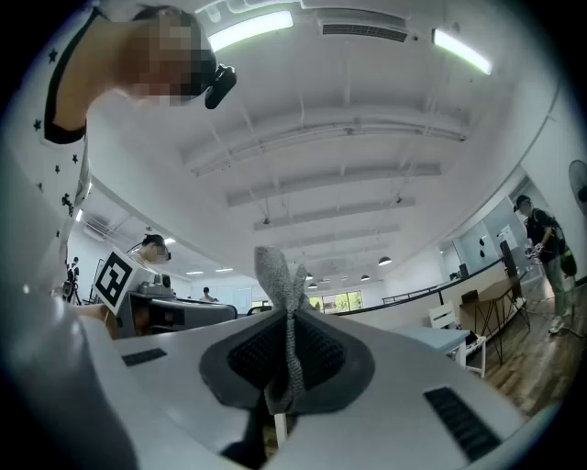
depth reading for the point at x=343, y=246 (m)	5.86
depth reading for the point at x=350, y=166 (m)	2.66
range to the point at x=221, y=173 (m)	2.37
the point at x=287, y=112 depth estimate (m)	1.56
sensor-to-point at x=209, y=181 distance (m)	2.43
camera range to the point at x=201, y=180 (m)	2.33
